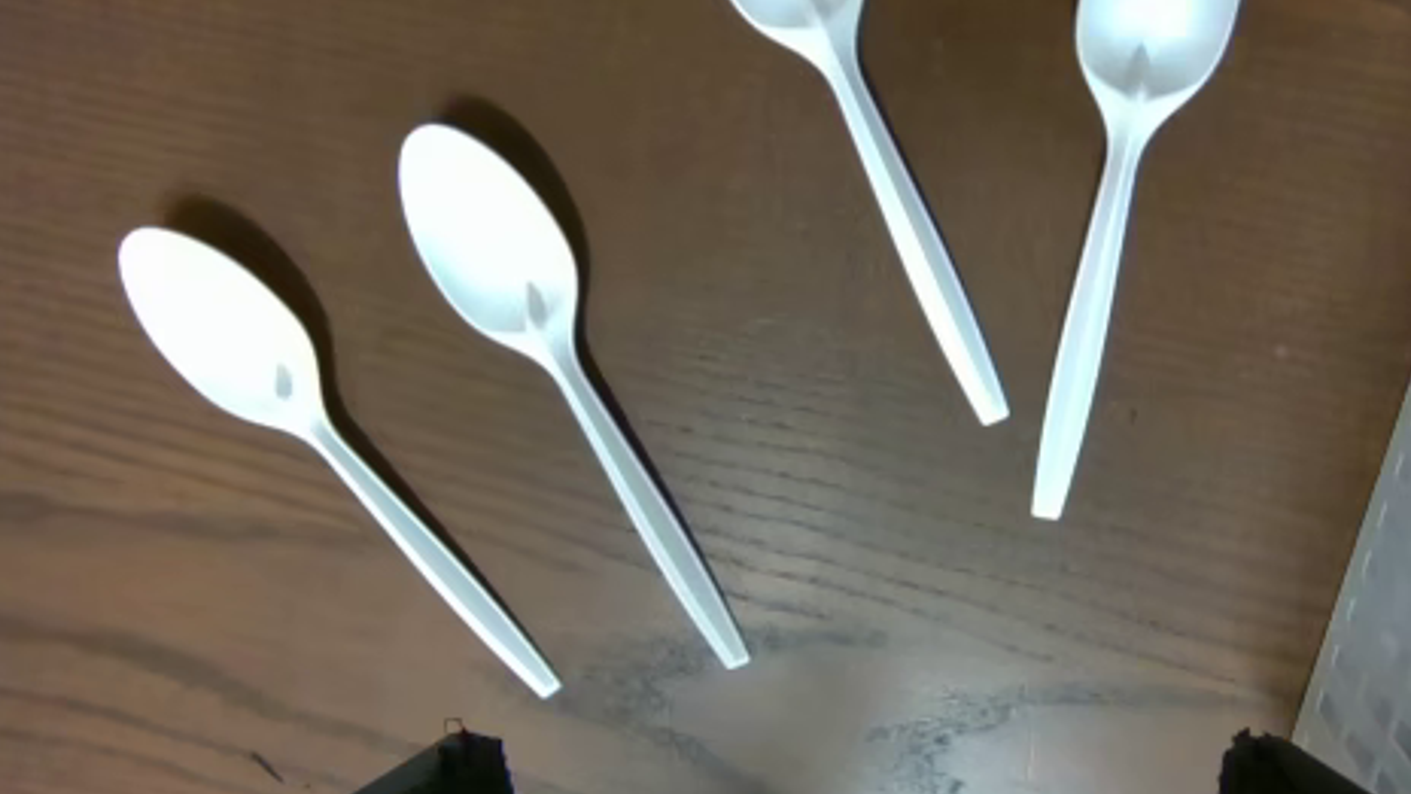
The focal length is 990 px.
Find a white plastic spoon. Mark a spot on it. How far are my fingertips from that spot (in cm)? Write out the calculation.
Where the fingertips would meet: pixel (842, 790), depth ≈ 9.5 cm
White plastic spoon: pixel (226, 333), depth ≈ 26.9 cm
Ahead = object depth - fingertip depth = 26.9 - 9.5 = 17.4 cm
Right of the fingertips ≈ -17.1 cm
Down from the fingertips ≈ -6.3 cm
Total distance = √(ahead² + right² + down²) = √(17.4² + (-17.1)² + (-6.3)²) = 25.2 cm
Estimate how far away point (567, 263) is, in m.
0.260
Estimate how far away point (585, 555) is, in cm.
28.6
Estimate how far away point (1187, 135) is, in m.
0.251
